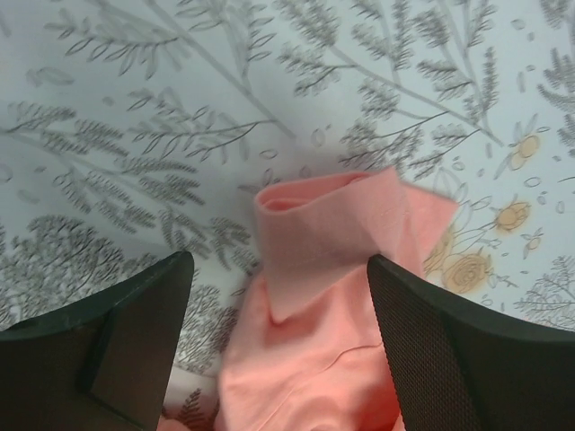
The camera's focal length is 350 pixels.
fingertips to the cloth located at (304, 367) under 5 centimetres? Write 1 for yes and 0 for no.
0
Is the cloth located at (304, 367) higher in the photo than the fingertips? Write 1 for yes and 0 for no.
0
